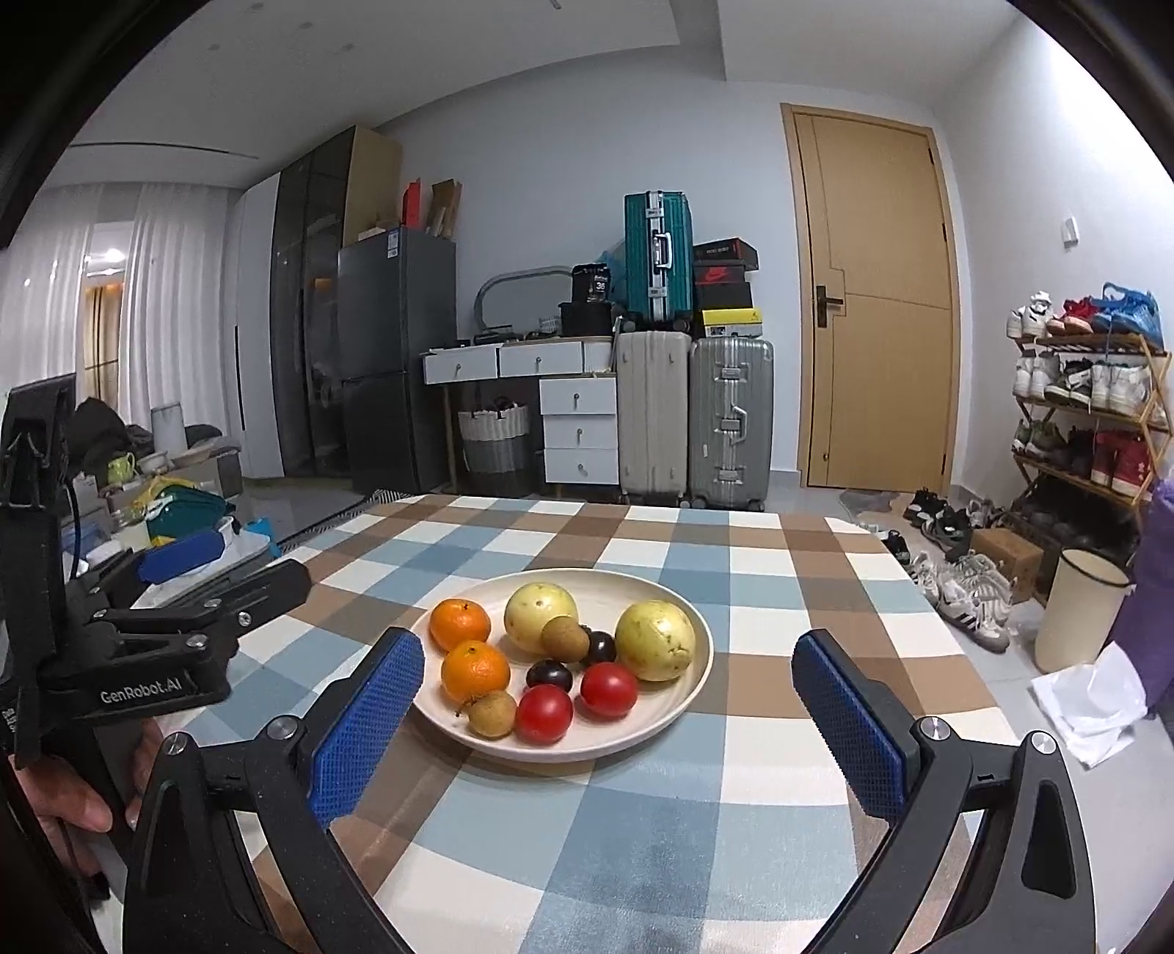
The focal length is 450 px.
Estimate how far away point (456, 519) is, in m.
0.577
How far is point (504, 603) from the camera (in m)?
0.346
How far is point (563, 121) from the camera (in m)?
2.017
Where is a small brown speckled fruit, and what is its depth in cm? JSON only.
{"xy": [491, 717], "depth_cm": 21.0}
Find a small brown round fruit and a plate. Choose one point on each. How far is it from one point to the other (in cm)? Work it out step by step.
Small brown round fruit: at (564, 641), depth: about 25.3 cm
Plate: at (601, 594), depth: about 35.7 cm
Offset in the image plane: about 2.1 cm
Depth offset = 35.7 - 25.3 = 10.4 cm
Distance = sqrt(offset in the image plane^2 + depth offset^2) = sqrt(2.1^2 + 10.4^2) = 10.6 cm
